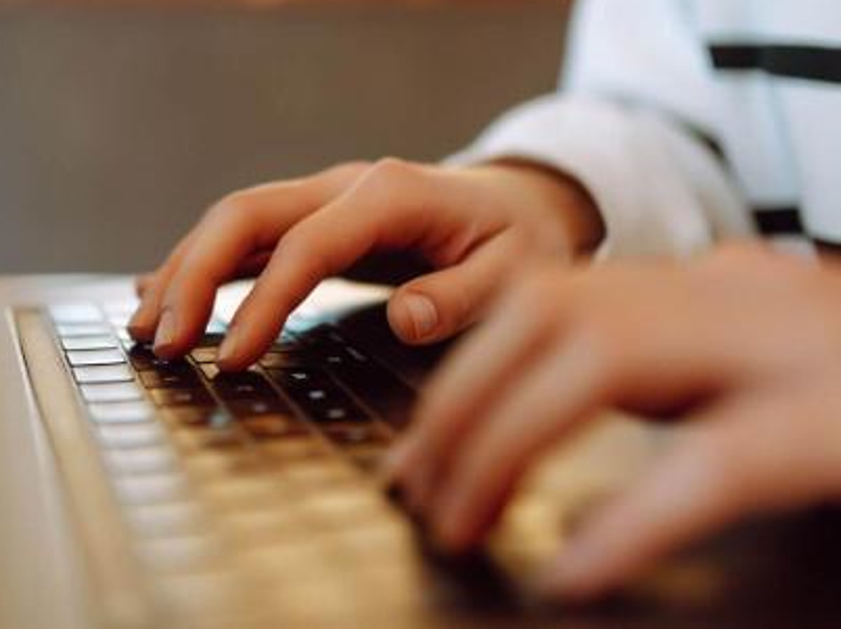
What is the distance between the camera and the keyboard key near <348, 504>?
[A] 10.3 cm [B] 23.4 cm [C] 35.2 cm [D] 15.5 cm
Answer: C
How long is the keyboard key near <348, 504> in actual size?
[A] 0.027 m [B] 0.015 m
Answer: B
